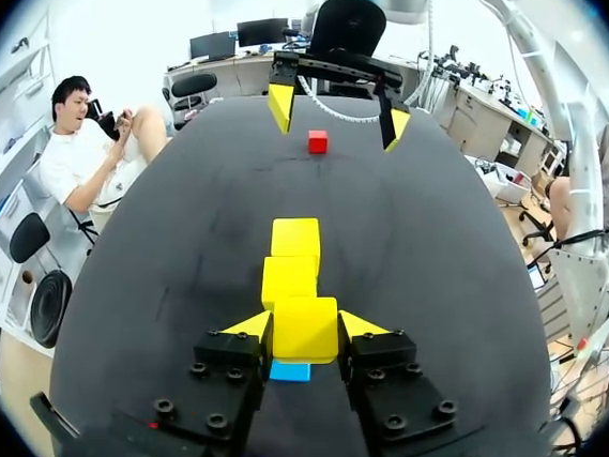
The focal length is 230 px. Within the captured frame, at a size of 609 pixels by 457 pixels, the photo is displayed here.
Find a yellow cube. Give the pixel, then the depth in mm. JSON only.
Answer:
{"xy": [306, 330], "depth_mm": 101}

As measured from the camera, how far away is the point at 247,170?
343mm

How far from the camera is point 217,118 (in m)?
0.50

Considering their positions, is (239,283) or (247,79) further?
(247,79)

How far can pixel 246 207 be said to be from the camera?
289mm

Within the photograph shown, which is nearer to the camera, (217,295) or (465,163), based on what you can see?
(217,295)

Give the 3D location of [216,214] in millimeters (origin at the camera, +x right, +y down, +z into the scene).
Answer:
(-116, -18, 281)

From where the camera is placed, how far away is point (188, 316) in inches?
7.59

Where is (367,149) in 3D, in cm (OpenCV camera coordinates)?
(11.7, -14.7, 38.8)

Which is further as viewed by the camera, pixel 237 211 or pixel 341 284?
pixel 237 211

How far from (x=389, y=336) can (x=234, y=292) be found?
171 millimetres

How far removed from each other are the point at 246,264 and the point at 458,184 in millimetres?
376

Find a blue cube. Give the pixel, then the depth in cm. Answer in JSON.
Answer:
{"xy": [290, 371], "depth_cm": 14.0}

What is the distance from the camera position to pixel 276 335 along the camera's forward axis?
100mm

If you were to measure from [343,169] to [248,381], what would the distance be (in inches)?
12.92

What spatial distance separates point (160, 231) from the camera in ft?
0.86

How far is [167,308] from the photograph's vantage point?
0.20 metres

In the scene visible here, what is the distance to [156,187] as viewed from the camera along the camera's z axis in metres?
0.32

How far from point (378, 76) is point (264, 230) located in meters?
0.22
